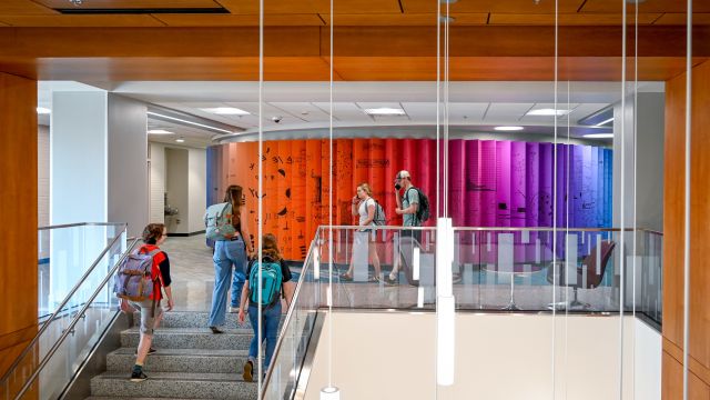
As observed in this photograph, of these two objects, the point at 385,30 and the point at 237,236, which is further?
the point at 237,236

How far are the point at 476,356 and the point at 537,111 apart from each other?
4.67 metres

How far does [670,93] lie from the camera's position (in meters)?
5.50

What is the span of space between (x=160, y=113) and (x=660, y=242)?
24.3ft

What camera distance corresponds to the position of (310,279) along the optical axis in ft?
21.9

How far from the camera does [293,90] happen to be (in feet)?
26.3

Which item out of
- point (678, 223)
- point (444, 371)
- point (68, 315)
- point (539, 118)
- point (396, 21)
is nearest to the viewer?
point (444, 371)

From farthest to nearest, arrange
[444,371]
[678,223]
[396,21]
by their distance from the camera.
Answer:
[678,223], [396,21], [444,371]

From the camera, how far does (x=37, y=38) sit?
15.8ft

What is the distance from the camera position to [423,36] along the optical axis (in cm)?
473

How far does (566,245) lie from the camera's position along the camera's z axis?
7281 millimetres

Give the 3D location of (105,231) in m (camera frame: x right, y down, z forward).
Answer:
(-3.07, 0.39, 7.63)

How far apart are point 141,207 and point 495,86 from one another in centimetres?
514

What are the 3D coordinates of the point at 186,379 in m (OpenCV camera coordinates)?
(-1.85, 1.97, 6.81)

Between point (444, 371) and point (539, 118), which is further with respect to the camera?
point (539, 118)

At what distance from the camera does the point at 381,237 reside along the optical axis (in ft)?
25.7

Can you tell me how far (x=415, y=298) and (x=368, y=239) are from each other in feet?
3.14

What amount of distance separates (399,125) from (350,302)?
205 inches

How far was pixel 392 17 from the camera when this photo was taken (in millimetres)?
4453

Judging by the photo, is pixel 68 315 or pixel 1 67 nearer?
pixel 1 67

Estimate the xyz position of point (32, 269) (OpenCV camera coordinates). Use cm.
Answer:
(-309, 66, 594)

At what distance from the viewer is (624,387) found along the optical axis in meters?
6.91

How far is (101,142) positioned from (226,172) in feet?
18.8
